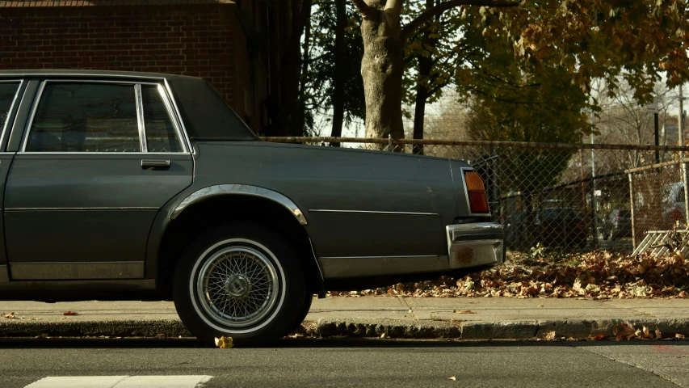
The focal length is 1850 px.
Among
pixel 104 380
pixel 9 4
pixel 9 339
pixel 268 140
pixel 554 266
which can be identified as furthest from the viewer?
pixel 9 4

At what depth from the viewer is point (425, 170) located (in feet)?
38.4

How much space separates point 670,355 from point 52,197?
3880 mm

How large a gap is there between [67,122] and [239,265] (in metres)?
1.48

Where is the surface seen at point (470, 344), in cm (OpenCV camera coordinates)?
(86, 103, 1259)

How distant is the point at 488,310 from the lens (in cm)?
1552

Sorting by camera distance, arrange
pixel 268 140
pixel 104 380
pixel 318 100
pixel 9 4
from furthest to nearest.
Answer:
pixel 318 100
pixel 9 4
pixel 268 140
pixel 104 380

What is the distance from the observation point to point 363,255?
11508 mm

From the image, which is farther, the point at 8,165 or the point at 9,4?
the point at 9,4

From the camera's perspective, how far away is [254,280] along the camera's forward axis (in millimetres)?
11594

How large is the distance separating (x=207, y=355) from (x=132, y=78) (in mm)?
2134

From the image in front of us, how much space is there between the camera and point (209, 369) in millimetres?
9742

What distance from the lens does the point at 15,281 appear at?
1148cm

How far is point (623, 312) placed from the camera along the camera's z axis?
589 inches

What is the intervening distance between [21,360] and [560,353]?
324 centimetres

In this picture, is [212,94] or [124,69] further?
[124,69]

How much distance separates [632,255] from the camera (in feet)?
74.9

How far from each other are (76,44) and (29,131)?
14113 millimetres

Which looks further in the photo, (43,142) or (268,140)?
(268,140)

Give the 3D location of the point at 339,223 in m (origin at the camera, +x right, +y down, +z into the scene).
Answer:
(-0.03, 0.18, 11.45)

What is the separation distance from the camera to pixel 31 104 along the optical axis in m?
11.9

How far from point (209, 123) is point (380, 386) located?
12.0 ft

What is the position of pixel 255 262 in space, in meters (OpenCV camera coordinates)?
(-0.56, 0.43, 11.62)
